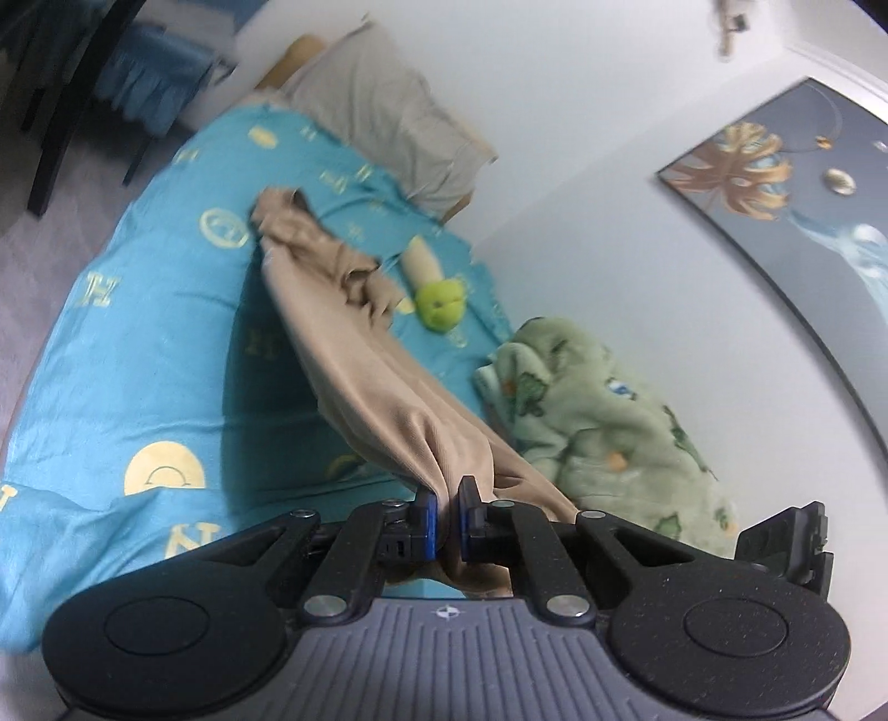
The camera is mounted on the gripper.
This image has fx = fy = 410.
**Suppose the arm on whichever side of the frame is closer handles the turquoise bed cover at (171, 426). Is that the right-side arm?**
no

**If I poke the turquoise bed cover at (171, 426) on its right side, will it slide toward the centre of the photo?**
no

